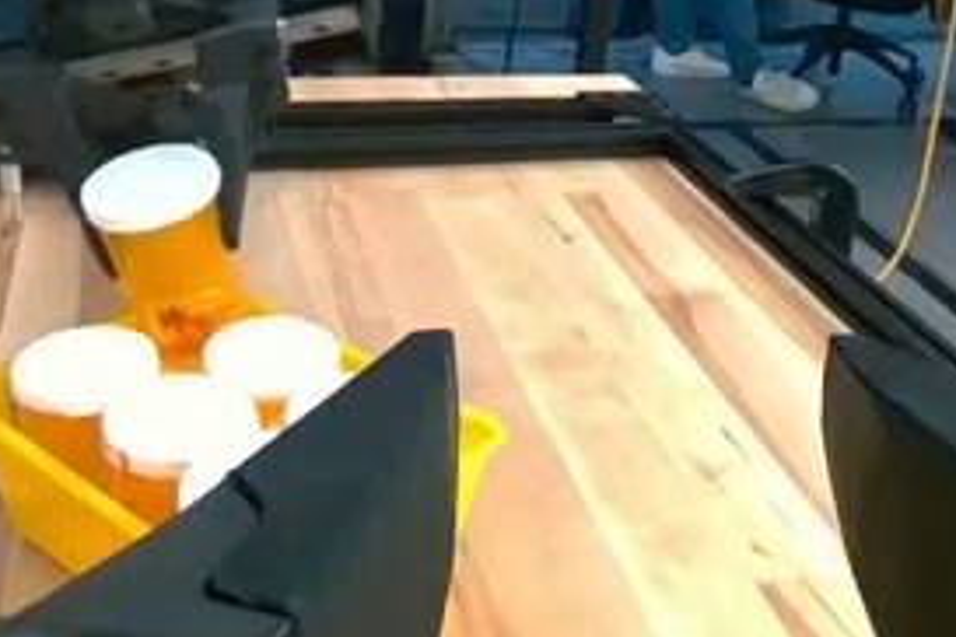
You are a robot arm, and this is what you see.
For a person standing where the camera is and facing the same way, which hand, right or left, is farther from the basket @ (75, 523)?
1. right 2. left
1
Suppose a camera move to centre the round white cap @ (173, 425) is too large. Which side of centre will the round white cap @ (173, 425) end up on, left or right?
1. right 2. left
1
